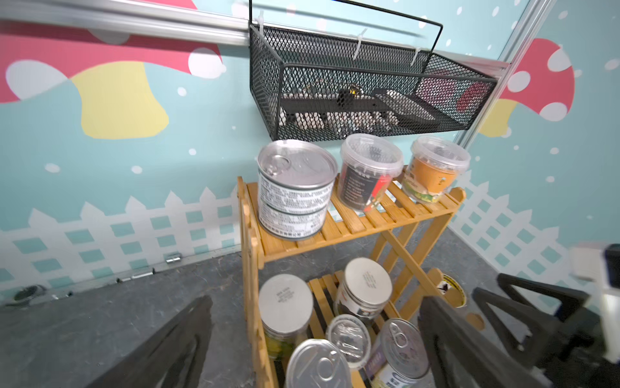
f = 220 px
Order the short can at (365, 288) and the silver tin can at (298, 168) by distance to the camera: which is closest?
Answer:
silver tin can
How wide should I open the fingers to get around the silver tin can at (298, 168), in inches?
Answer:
2.6
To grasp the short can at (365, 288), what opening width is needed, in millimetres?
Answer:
82
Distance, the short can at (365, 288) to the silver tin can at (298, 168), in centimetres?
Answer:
26.2
